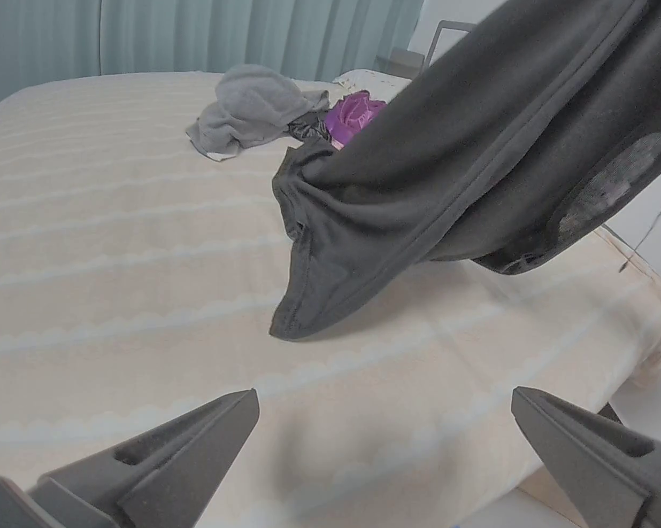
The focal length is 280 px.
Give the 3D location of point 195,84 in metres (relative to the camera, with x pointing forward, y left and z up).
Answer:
(0.800, 0.473, 0.584)

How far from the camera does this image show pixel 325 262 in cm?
26.7

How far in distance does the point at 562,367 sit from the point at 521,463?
121 millimetres

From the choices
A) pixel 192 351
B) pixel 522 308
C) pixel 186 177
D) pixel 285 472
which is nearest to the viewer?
pixel 285 472

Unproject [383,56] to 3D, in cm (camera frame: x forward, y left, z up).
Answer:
(140.6, -27.1, 125.8)

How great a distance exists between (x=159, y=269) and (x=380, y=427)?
229 millimetres

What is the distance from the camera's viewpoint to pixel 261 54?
1.241 metres

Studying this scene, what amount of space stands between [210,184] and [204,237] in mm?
110

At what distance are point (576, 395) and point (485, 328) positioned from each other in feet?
0.406

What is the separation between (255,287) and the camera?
24.8 cm

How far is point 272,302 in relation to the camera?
239mm

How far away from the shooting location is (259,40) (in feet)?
3.892

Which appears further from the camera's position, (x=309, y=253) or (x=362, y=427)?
(x=309, y=253)

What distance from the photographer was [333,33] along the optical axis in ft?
4.133

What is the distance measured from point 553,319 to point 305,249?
1.000 ft

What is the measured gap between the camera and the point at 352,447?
6.25 inches

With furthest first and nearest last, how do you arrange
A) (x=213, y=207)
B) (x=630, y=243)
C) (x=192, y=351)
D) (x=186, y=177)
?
(x=630, y=243), (x=186, y=177), (x=213, y=207), (x=192, y=351)

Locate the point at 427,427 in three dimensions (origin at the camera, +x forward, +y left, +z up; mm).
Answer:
(171, -64, -117)

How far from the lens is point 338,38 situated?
1284 millimetres

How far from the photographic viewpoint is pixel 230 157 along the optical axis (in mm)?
422

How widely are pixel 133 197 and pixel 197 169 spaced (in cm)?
10.1

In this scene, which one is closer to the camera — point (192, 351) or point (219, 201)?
point (192, 351)

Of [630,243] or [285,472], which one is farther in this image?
[630,243]
